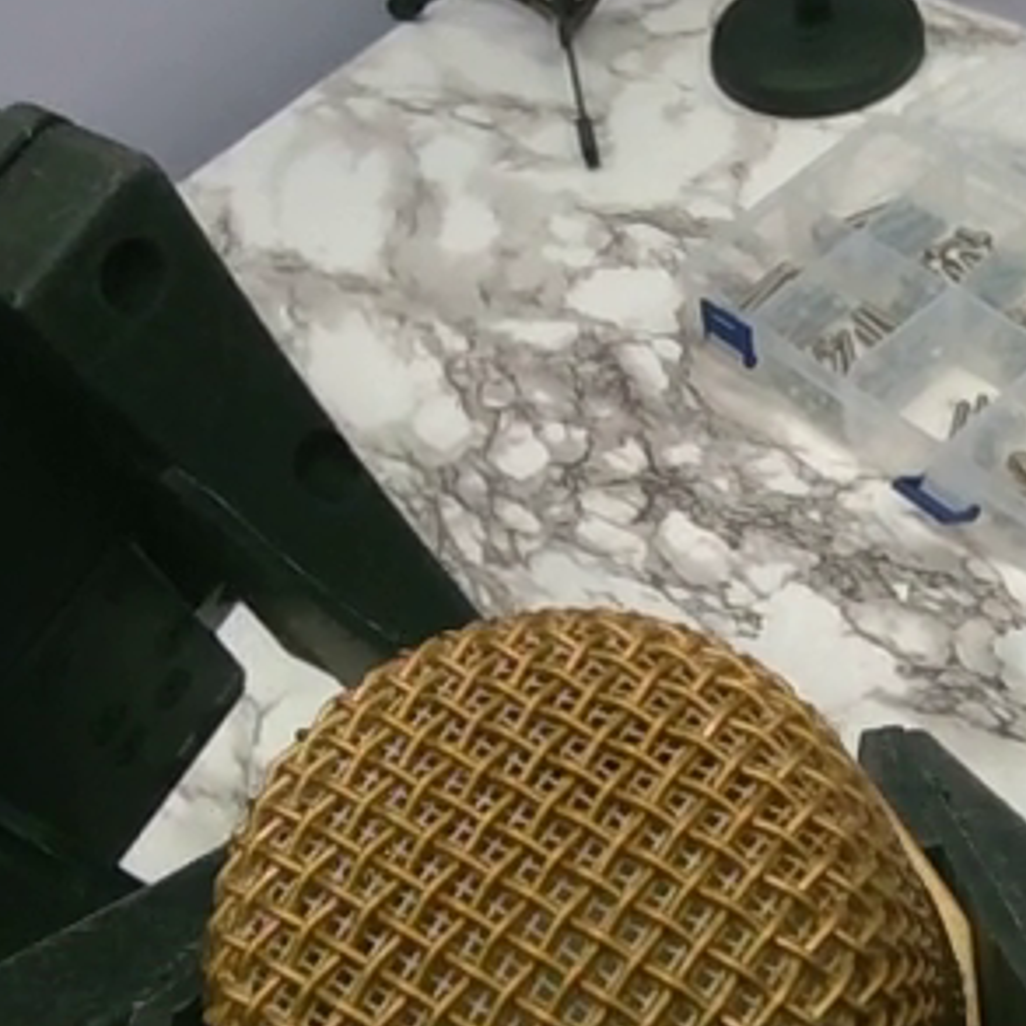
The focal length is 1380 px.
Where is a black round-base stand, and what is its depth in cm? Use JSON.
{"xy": [782, 64], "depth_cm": 68.2}
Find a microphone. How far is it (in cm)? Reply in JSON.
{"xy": [597, 1013], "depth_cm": 7.4}
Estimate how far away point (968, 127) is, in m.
0.64
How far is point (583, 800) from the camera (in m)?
0.08
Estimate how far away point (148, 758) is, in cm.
19.5
